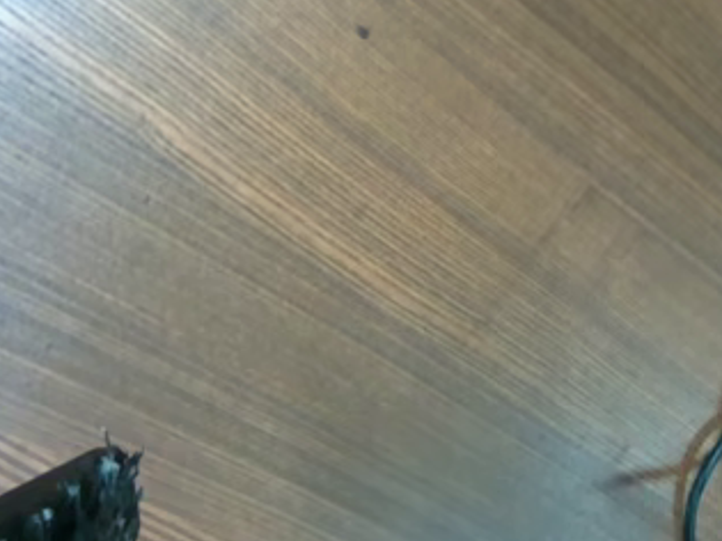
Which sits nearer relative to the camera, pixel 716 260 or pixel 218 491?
pixel 218 491

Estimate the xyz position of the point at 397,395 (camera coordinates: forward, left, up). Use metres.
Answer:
(0.335, -0.017, -0.055)

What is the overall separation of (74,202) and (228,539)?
0.152m

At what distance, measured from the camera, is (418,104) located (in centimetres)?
31.3

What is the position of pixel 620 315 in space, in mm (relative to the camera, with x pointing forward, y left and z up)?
(347, -125, -22)

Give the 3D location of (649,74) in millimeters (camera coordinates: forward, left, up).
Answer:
(327, -135, 92)

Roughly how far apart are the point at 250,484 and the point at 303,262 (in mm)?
97

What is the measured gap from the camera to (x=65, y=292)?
12.02 inches

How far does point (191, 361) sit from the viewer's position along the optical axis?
1.042ft

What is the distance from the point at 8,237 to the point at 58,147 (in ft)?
0.123

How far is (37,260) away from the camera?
0.302m

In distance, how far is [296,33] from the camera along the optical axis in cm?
30.1

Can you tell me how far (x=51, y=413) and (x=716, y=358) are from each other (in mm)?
302

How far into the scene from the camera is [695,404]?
0.363 metres

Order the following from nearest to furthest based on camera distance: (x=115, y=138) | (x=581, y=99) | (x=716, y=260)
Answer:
1. (x=115, y=138)
2. (x=581, y=99)
3. (x=716, y=260)

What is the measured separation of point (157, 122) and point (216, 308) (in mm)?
76

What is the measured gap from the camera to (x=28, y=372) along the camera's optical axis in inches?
12.16

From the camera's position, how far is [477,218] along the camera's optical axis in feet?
1.070

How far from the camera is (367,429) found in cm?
33.5

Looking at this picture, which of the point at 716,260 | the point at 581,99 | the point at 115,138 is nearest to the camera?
the point at 115,138

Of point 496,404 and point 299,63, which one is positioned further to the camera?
point 496,404

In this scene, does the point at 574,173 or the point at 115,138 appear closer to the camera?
the point at 115,138

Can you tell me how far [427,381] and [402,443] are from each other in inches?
1.18
